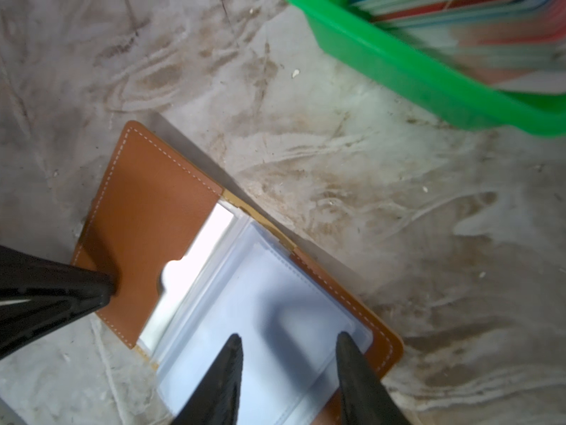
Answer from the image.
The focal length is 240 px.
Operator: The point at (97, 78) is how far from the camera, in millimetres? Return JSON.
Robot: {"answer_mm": 138}
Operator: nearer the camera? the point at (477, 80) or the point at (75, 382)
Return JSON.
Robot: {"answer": "point at (477, 80)"}
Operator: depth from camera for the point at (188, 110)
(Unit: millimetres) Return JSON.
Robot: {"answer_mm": 125}
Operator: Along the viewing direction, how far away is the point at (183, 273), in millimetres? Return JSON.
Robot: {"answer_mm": 124}
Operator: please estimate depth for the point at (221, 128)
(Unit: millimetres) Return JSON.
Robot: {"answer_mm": 121}
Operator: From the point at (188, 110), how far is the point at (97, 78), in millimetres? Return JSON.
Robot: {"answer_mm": 62}
